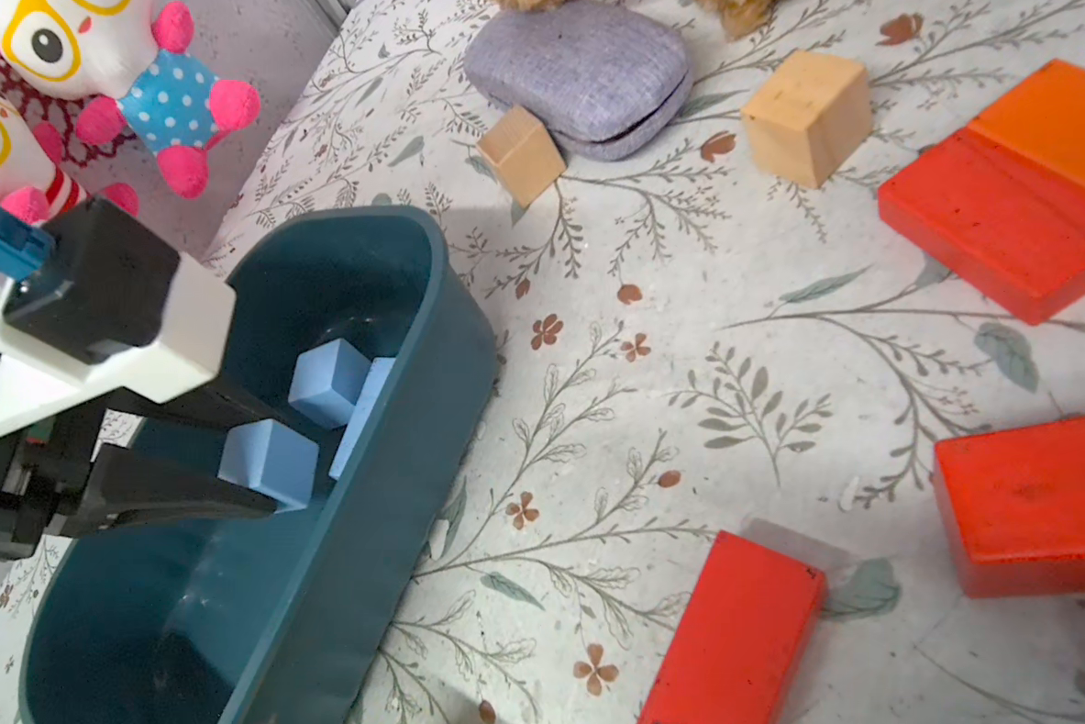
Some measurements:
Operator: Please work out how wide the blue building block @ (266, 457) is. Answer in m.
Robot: 0.028 m.
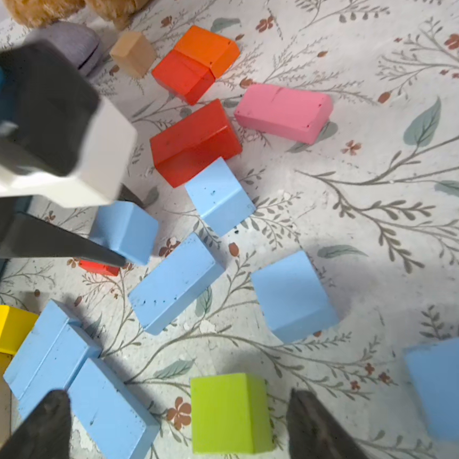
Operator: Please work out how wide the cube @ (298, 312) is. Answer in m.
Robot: 0.030 m.
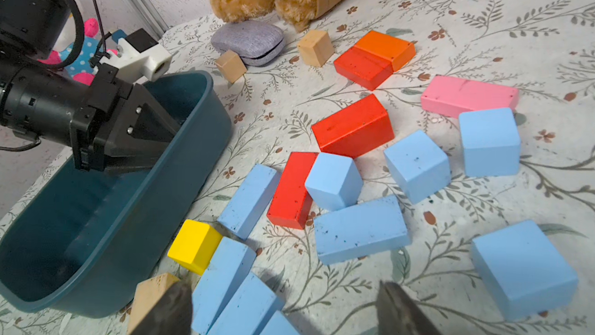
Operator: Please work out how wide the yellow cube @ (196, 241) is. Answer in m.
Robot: 0.033 m.
